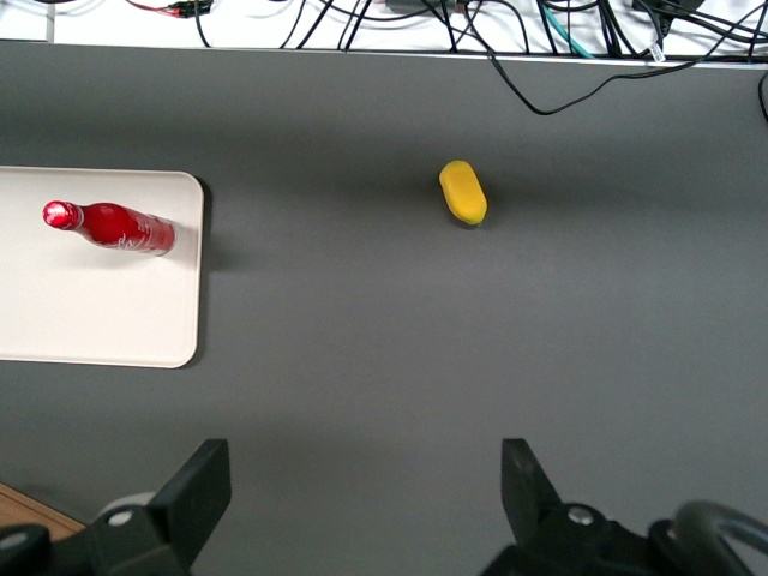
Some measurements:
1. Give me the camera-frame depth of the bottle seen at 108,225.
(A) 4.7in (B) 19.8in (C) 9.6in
(B) 19.8in
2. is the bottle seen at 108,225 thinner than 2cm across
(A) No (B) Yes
(A) No
